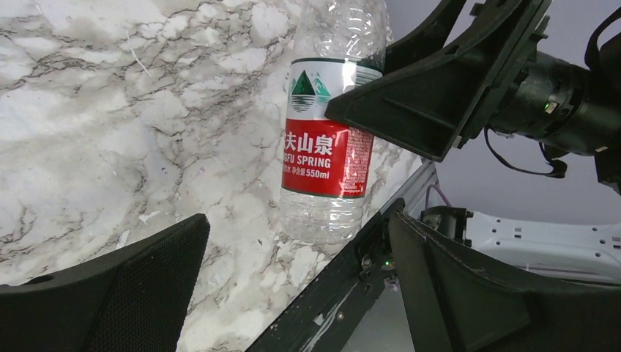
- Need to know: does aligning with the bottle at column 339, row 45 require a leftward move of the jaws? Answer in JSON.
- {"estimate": false}
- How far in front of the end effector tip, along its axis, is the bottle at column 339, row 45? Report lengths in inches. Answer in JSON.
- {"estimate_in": 4.5}
